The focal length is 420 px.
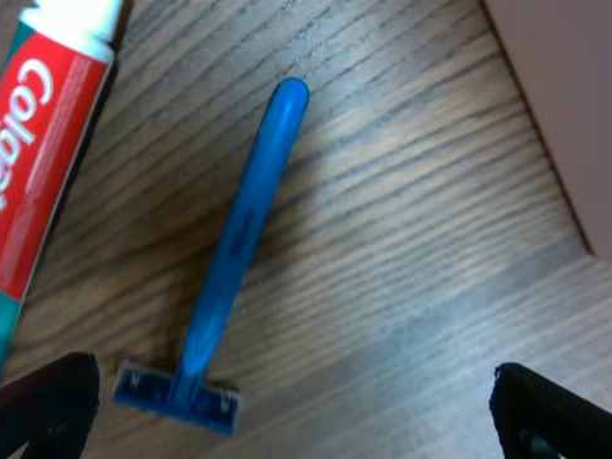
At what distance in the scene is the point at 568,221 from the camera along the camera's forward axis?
142mm

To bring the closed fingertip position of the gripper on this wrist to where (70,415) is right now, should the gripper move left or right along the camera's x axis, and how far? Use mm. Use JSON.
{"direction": "left", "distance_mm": 45}

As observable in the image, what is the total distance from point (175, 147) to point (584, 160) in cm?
11.9

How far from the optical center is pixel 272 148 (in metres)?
0.118

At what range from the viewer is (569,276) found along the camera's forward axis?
14.7 centimetres

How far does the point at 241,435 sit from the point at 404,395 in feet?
0.202

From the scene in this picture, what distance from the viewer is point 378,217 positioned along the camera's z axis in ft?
0.445

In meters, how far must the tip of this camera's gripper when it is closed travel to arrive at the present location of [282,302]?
0.046

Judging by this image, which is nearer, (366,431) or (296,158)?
(296,158)

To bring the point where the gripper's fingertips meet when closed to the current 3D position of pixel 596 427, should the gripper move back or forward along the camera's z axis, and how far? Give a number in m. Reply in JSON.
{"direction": "back", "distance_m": 0.030}

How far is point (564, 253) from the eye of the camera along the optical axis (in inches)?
5.70

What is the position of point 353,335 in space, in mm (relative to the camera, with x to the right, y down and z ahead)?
(17, 37, 145)

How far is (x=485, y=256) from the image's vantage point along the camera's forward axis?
0.467 ft

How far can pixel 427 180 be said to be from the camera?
0.134m

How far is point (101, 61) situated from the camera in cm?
10.5

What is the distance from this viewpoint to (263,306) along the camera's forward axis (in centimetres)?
13.9

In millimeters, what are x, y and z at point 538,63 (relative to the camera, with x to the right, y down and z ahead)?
(63, -45, 114)

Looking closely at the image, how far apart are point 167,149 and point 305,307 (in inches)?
2.67

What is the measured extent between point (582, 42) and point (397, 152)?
53 mm

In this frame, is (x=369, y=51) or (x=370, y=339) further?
(x=370, y=339)

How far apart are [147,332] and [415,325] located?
0.092 m

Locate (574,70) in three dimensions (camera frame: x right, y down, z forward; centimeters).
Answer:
(6.6, -3.9, 10.3)

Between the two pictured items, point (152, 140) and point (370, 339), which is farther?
point (370, 339)

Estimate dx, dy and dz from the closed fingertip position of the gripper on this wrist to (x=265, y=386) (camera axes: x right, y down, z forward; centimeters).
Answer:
(-1.0, 2.2, 5.1)

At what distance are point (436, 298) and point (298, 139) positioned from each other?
7.2 cm
